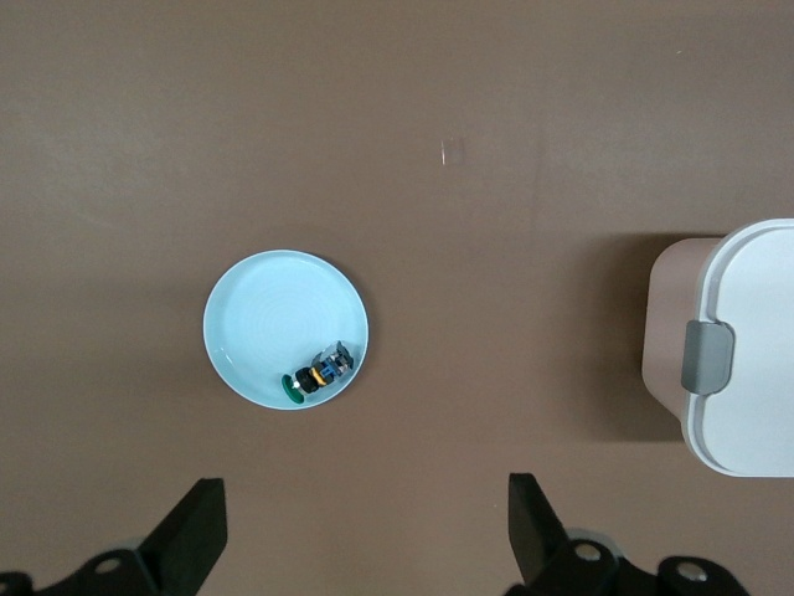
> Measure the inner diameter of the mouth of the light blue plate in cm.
18 cm
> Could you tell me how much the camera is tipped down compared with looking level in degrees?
80°
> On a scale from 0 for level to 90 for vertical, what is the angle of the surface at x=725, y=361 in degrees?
4°
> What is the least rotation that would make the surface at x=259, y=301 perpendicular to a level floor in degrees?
88°
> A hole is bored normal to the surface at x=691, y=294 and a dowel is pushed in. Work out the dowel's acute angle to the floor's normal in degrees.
75°
